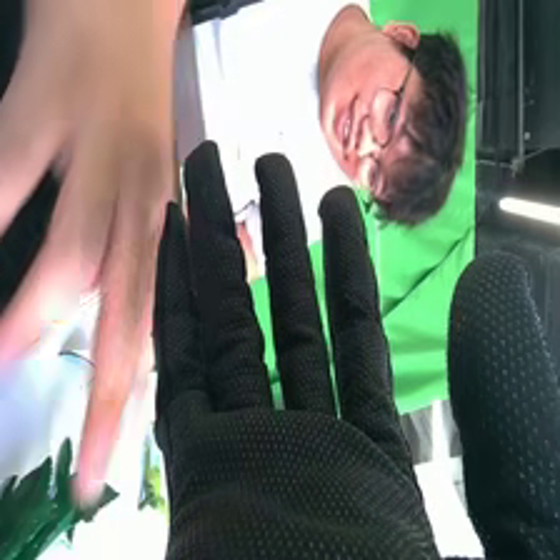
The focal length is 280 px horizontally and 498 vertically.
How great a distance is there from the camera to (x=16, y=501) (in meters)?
0.14

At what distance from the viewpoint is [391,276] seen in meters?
1.45

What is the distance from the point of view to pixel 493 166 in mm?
2370

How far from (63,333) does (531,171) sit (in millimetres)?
2890

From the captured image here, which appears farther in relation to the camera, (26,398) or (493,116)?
(493,116)

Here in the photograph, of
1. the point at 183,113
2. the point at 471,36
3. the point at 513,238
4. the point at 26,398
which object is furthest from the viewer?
the point at 513,238

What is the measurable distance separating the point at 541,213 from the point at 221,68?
1.89 metres

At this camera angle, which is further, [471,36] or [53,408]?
[471,36]

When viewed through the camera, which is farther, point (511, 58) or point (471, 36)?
point (511, 58)

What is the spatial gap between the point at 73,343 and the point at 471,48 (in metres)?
1.64

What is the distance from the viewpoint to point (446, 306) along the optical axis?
144.1 cm

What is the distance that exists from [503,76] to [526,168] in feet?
1.54

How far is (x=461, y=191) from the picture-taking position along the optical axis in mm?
1408

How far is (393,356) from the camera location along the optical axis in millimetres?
1472

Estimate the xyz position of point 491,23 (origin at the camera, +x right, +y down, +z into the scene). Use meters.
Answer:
(1.760, -1.209, 2.363)

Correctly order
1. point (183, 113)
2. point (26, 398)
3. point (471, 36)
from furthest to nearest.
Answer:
point (471, 36) → point (183, 113) → point (26, 398)

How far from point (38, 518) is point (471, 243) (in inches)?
66.18

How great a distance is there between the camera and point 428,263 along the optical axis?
1438mm

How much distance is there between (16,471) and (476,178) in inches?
119.79

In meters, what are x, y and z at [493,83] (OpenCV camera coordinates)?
(1.775, -0.920, 2.354)

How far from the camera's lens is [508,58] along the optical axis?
2252 millimetres

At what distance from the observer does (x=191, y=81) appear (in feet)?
1.45

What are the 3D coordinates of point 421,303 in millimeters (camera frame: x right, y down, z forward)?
(712, 75, 1448)
